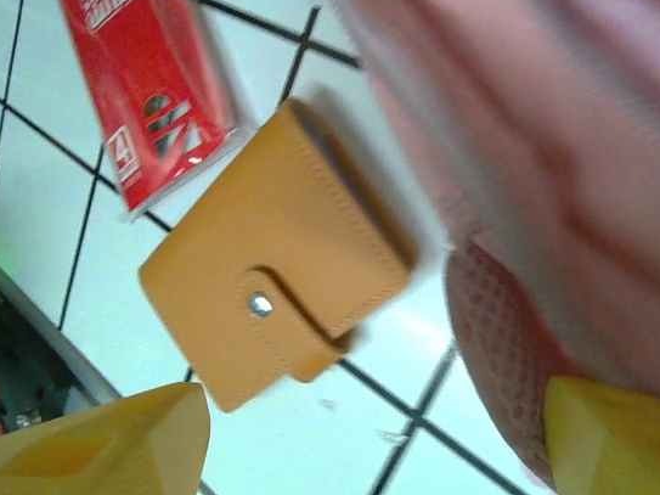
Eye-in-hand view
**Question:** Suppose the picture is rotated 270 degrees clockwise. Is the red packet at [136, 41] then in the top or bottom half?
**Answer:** Bottom.

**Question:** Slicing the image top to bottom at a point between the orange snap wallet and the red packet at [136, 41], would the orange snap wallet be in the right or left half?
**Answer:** Right.

